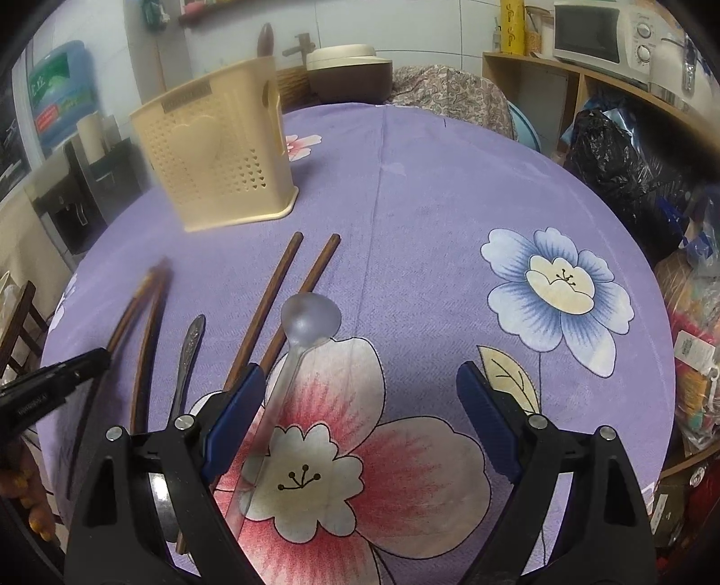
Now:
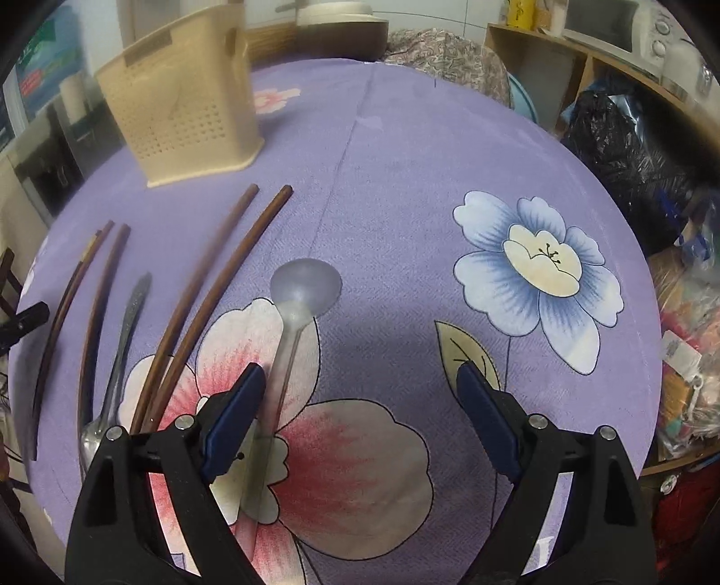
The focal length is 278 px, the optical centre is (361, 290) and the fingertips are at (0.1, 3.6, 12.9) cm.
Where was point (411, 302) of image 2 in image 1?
[455, 331]
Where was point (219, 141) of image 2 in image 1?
[259, 190]
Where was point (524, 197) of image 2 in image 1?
[539, 229]
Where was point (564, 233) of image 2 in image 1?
[576, 257]
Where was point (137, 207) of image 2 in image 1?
[177, 251]
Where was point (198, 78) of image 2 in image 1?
[238, 129]
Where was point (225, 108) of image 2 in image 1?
[265, 159]
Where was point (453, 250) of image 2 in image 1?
[485, 284]
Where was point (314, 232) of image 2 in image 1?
[363, 276]
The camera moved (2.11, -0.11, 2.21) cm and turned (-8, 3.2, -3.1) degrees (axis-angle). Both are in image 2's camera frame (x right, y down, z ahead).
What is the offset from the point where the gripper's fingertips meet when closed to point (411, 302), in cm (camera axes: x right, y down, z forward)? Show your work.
Match in image 1: (455, 331)
Lens distortion: too large to triangulate
Estimated depth ≈ 14.0 cm
Right of the camera = (x - centre x) × depth / focal length = (411 - 361) × 14.0 / 278 = 2.5 cm
Down from the camera = (y - centre y) × depth / focal length = (302 - 290) × 14.0 / 278 = 0.6 cm
From the fingertips = (right, down, depth) - fingertips = (2.5, 0.6, 14.0) - (0.1, 3.6, 12.9) = (2.4, -3.0, 1.1) cm
Between the fingers? no
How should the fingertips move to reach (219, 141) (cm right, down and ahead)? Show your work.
Match in image 1: (259, 190)
Lens distortion: too large to triangulate
Estimated depth ≈ 19.0 cm
Right of the camera ≈ -12.2 cm
Down from the camera ≈ -12.8 cm
From the fingertips = (right, down, depth) - fingertips = (-12.2, -12.8, 19.0) - (0.1, 3.6, 12.9) = (-12.3, -16.4, 6.1) cm
Between the fingers? no
